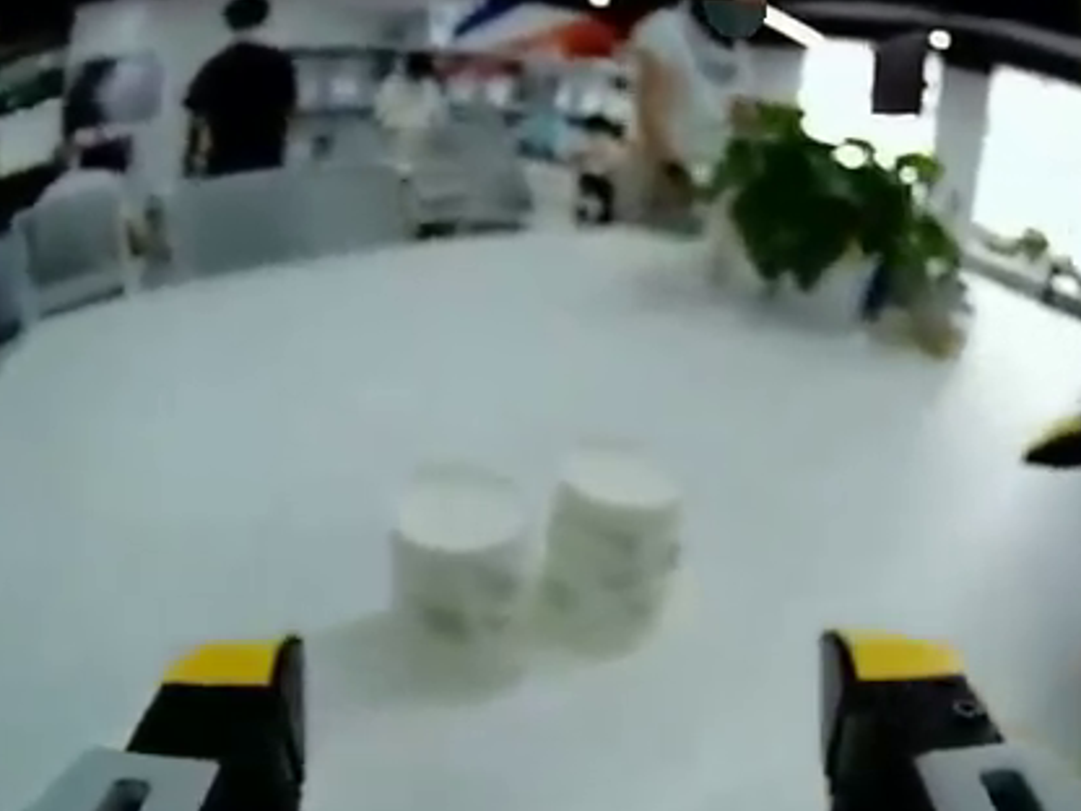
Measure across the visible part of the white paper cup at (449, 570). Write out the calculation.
True span ≈ 5.0 cm
Edge pixels: (393, 570), (521, 570)
Apparent span = 521 - 393 = 128 px
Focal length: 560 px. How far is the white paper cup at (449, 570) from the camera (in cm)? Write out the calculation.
Distance = focal length × true span / apparent span = 560 × 5.0 / 128 = 21.9 cm
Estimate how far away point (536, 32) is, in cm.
465.7
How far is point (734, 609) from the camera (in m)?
0.28
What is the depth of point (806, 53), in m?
4.52
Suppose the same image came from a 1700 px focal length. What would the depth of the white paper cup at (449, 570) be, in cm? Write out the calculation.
Distance = focal length × true span / apparent span = 1700 × 5.0 / 128 = 66.4 cm
